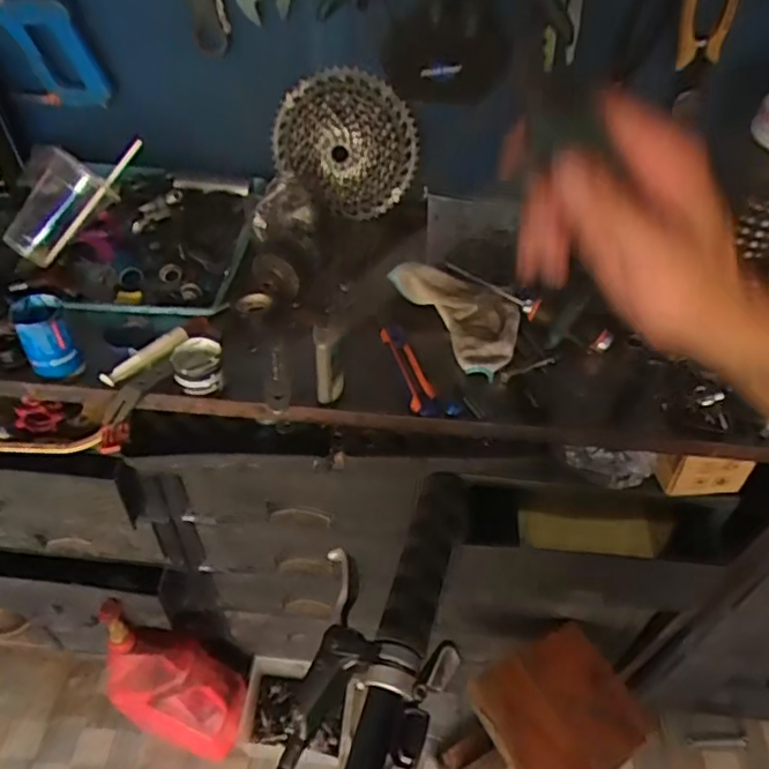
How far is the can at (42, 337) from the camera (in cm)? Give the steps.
Edges: (28, 295), (63, 380)
Real size ~ 9.7 cm
Size in pixels = sqrt((63 - 28)**2 + (380 - 295)**2) = 92 px
Focal length ~ 680 px
Distance = focal length * real size / size in pixels = 680 * 9.7 / 92 = 71.7 cm
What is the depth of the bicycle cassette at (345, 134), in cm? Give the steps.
Edges: (346, 66), (346, 218)
Real size ~ 19.5 cm
Size in pixels = 218 - 66 = 152 px
Distance = focal length * real size / size in pixels = 680 * 19.5 / 152 = 87.2 cm
